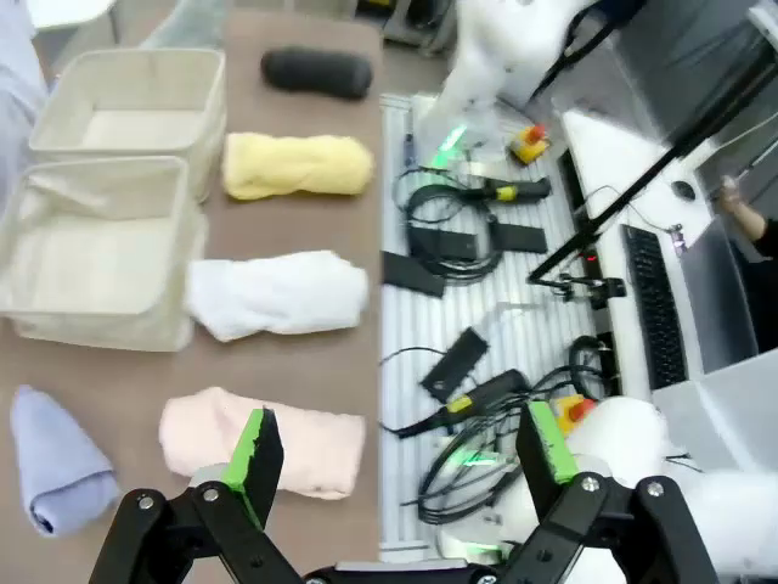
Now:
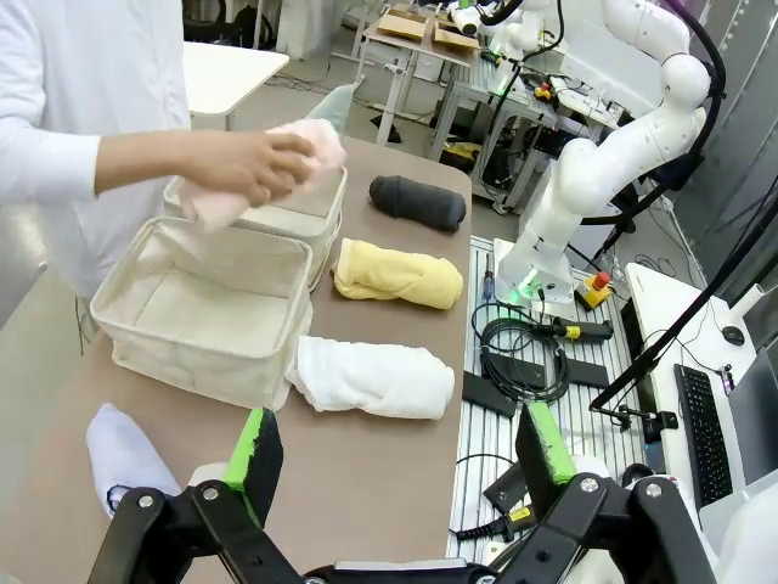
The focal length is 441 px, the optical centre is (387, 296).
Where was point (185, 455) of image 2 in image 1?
[102, 417]
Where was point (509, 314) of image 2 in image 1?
[434, 180]
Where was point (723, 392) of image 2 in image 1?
[674, 253]
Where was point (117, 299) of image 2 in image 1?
[7, 270]
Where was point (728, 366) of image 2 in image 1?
[679, 226]
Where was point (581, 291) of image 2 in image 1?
[514, 147]
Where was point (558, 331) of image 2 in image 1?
[489, 194]
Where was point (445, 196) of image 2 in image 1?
[347, 61]
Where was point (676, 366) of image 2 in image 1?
[622, 227]
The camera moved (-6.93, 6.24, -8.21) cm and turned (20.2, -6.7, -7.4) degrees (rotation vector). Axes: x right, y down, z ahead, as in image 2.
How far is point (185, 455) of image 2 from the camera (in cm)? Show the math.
Match in image 1: (102, 417)
Lens distortion: too large to triangulate
Estimated depth ≈ 52.6 cm
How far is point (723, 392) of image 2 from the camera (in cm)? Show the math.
Match in image 1: (674, 253)
Lens distortion: too large to triangulate
Estimated depth ≈ 94.9 cm
